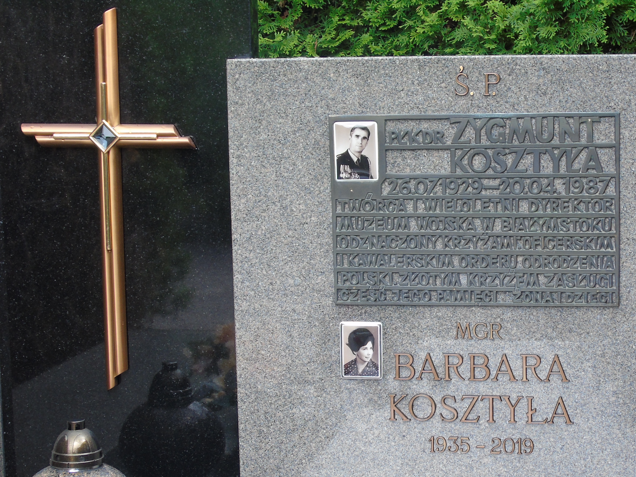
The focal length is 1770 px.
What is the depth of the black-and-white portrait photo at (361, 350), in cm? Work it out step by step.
Edges: (361, 322), (361, 379)
Physical size ≈ 10.7 cm
Size in the image = 379 − 322 = 57 px
Distance = focal length × physical size / size in the image = 1770 × 10.7 / 57 = 332.3 cm
